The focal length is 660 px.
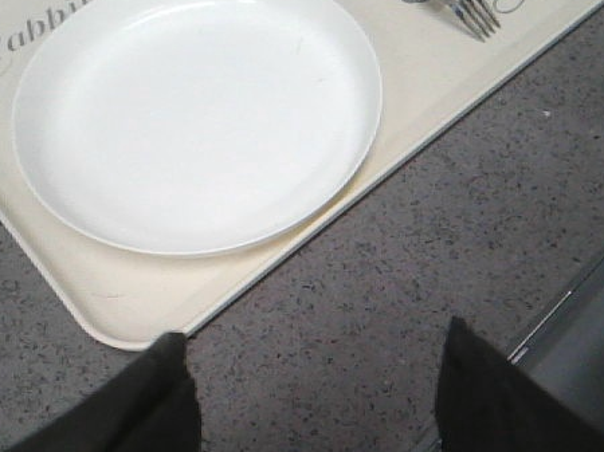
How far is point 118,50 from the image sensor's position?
37.3 centimetres

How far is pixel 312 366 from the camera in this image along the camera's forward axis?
28.1cm

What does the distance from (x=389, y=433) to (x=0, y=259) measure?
0.198m

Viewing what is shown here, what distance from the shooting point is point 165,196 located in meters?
0.324

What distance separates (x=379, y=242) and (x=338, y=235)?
1.9cm

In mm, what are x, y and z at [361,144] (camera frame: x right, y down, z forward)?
(29, -40, 320)

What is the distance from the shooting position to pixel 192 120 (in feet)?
1.141

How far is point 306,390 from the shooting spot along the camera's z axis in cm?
27.6

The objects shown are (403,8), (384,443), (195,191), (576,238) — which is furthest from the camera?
(403,8)

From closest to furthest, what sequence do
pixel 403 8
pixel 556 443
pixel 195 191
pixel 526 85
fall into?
pixel 556 443, pixel 195 191, pixel 526 85, pixel 403 8

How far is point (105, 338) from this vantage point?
284 millimetres

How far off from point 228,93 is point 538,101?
0.539 feet

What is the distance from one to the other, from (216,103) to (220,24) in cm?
5.8

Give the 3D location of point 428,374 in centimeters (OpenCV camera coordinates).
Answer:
(5.3, 6.3, 27.6)

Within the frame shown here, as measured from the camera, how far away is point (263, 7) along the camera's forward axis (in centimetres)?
37.8

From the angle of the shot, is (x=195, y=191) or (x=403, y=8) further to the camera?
(x=403, y=8)

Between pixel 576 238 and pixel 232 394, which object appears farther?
pixel 576 238

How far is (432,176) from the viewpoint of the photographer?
1.066 ft

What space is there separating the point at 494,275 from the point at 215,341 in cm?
12.9

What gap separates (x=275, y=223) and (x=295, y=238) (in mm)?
12

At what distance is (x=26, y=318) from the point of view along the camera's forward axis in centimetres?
30.2

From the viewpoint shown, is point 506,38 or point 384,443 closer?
point 384,443

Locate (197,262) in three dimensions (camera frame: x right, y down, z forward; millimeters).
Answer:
(-48, 17, 308)
